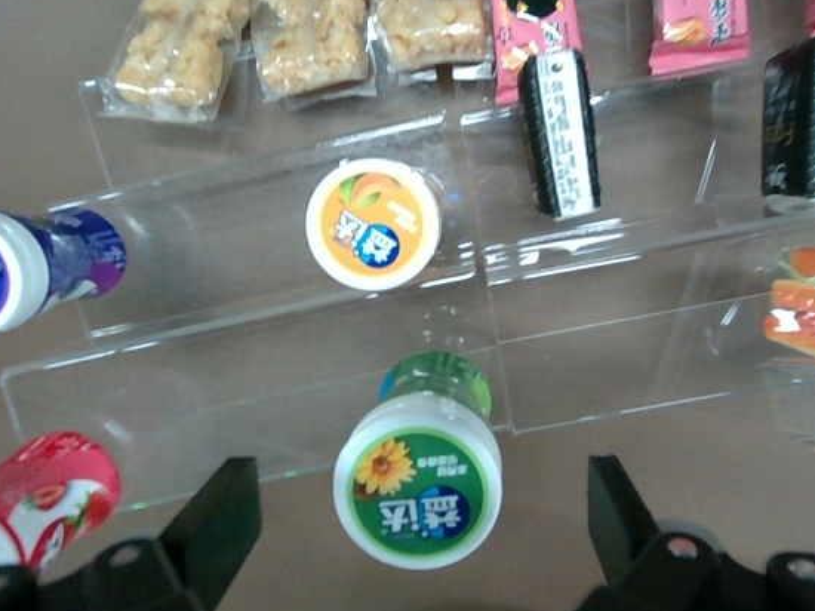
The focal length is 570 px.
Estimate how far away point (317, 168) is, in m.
0.40
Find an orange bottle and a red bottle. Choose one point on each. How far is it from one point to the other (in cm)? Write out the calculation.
Orange bottle: pixel (374, 223), depth ≈ 23.6 cm
Red bottle: pixel (45, 494), depth ≈ 23.1 cm
Difference across the image ≈ 17.4 cm
Depth difference = 23.6 − 23.1 = 0.5 cm
Total distance = √(difference across the image² + depth difference²) = √(17.4² + 0.5²) = 17.4 cm
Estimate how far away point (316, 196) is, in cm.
23.5
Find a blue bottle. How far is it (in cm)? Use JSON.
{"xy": [36, 266], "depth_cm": 24.7}
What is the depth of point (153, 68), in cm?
34.2
